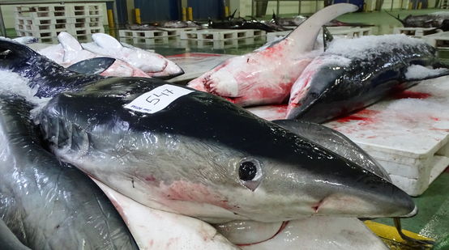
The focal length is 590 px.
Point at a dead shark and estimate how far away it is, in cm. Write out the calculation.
Position in the image: (207, 155)
Endpoints: (41, 113), (414, 210)
Size in pixels = √((414 - 41)² + (210 - 113)²) = 385 px
True size ≈ 55.0 cm
Depth = focal length × true size / size in pixels = 590 × 55.0 / 385 = 84.3 cm
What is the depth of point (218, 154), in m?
0.836
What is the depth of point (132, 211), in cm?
85.6
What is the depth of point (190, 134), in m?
0.845
